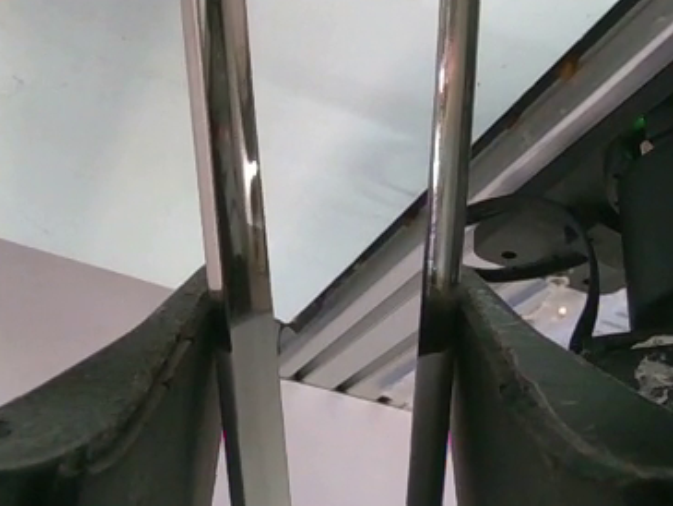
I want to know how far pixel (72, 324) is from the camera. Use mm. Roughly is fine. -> I'd estimate 462 mm.
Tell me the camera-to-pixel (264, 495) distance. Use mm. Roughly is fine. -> Estimated at 133 mm.
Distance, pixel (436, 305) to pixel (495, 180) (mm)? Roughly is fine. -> Around 173 mm.
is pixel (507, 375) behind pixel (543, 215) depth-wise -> no
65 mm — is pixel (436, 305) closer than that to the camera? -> no
